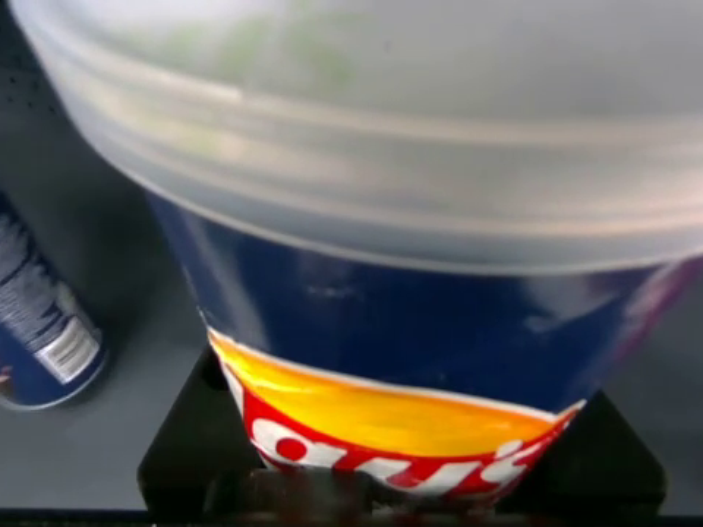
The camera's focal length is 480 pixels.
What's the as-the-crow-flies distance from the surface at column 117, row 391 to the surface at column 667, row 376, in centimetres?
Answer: 31.0
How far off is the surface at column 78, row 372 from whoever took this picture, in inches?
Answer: 8.6
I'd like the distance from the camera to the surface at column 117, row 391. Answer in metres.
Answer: 0.268
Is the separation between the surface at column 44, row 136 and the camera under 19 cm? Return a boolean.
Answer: False
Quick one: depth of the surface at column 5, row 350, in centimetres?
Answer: 19.1
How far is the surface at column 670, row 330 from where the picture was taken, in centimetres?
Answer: 29.1
